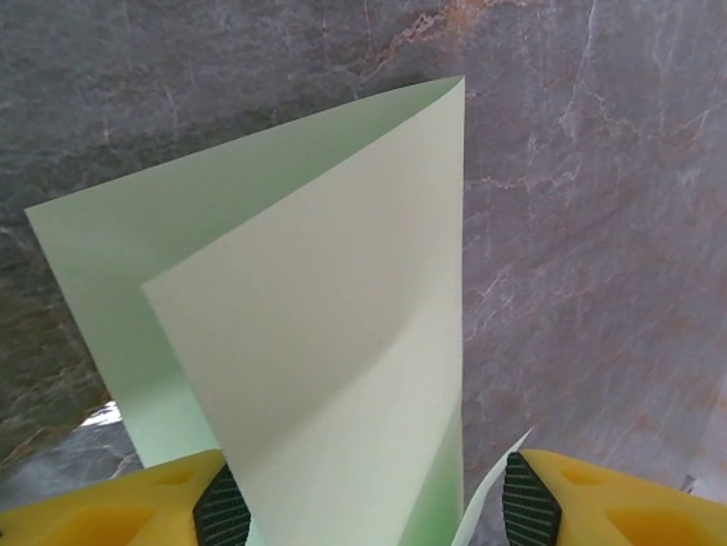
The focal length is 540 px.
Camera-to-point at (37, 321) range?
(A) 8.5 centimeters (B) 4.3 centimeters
A
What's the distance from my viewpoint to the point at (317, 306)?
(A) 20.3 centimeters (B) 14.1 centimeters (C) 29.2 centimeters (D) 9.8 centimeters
D
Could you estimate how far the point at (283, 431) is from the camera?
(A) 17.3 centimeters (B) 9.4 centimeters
B
